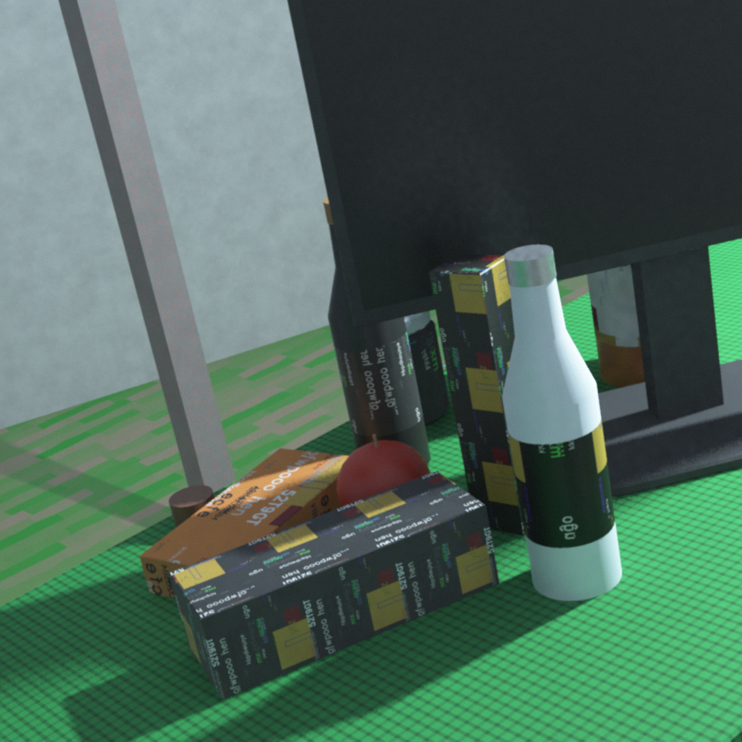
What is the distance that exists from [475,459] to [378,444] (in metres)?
0.08

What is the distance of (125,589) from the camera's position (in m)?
1.00

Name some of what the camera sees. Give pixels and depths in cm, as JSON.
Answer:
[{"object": "box", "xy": [480, 376], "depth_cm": 92.7}]

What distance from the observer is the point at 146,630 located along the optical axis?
94.2cm

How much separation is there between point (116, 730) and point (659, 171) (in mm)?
550

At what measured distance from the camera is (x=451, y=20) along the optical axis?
931 millimetres

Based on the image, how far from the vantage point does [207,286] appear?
12.569 feet

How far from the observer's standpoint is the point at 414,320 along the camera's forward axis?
1.14 metres

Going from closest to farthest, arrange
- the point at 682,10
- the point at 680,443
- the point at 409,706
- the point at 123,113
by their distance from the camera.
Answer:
the point at 409,706
the point at 682,10
the point at 680,443
the point at 123,113

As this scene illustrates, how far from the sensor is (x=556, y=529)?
856 millimetres

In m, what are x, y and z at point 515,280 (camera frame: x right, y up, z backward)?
(0.088, 0.055, -0.813)

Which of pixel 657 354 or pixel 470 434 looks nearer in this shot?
pixel 470 434

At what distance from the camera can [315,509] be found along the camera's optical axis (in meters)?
1.01

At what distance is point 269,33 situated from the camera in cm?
369.5

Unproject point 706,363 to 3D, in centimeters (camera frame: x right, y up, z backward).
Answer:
(26.7, 0.6, -106.4)

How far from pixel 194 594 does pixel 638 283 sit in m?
0.43

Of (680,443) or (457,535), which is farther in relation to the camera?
(680,443)

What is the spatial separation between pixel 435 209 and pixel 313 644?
1.072 feet
